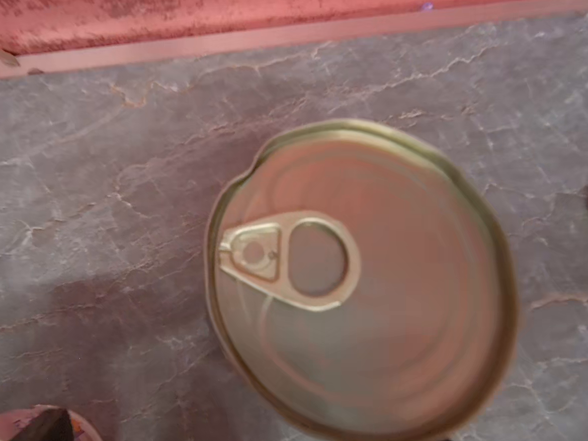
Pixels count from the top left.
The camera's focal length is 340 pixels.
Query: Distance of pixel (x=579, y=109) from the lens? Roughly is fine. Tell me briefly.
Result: The depth of pixel (x=579, y=109) is 0.27 m.
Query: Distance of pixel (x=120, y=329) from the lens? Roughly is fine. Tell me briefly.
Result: The depth of pixel (x=120, y=329) is 0.16 m.
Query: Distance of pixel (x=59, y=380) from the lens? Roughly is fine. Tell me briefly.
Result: The depth of pixel (x=59, y=380) is 0.15 m.
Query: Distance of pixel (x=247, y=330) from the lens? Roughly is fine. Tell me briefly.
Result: The depth of pixel (x=247, y=330) is 0.08 m.
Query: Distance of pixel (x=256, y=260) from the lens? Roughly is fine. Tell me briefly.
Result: The depth of pixel (x=256, y=260) is 0.08 m.
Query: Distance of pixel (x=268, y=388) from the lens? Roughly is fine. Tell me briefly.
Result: The depth of pixel (x=268, y=388) is 0.07 m.
